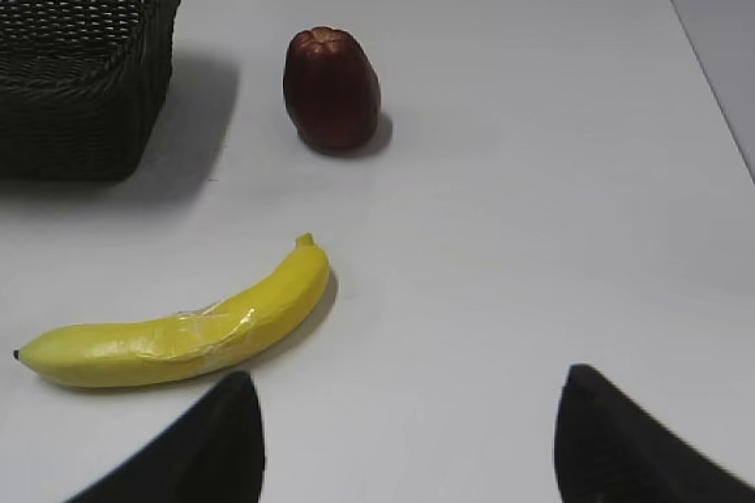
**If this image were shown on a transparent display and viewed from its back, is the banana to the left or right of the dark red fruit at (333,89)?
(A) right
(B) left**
(A) right

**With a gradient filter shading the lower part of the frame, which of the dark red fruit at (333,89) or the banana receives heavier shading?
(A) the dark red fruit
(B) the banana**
(B) the banana

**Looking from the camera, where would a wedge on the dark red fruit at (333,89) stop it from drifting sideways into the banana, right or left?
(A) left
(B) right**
(A) left

